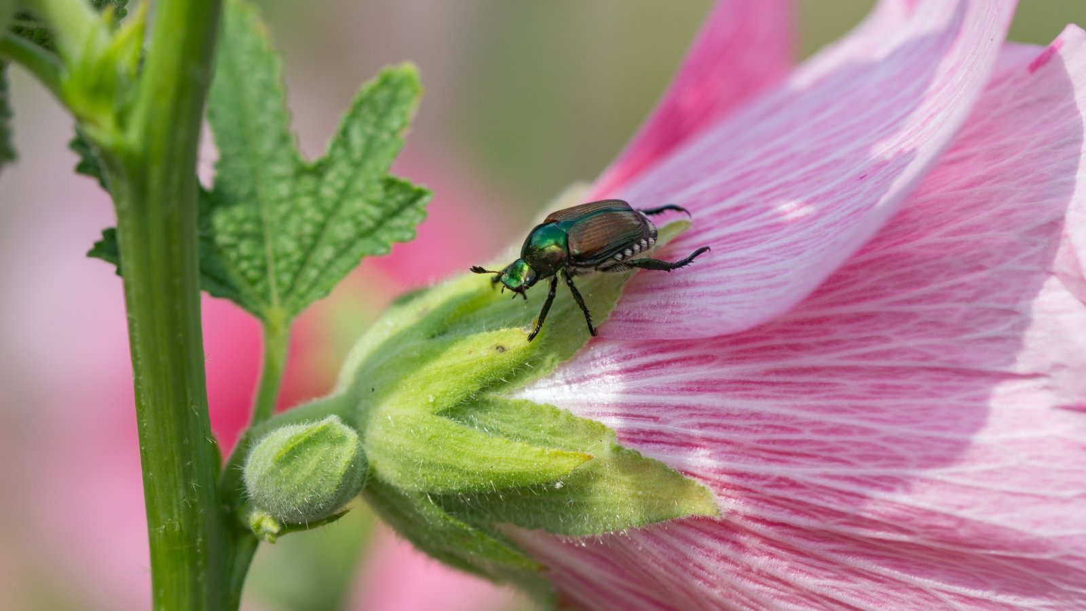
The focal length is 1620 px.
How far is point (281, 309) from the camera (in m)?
0.12
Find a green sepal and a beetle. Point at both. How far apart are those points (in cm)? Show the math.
Green sepal: pixel (482, 428), depth ~ 10.9 cm
Beetle: pixel (584, 249), depth ~ 11.2 cm
Difference in the image plane ~ 1.4 cm
Depth difference = 11.2 - 10.9 = 0.3 cm
Total distance = sqrt(difference in the image plane**2 + depth difference**2) = sqrt(1.4**2 + 0.3**2) = 1.4 cm
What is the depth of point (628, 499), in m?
0.11
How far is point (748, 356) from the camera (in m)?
0.11
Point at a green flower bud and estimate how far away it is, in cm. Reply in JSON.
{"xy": [304, 472], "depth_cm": 10.5}
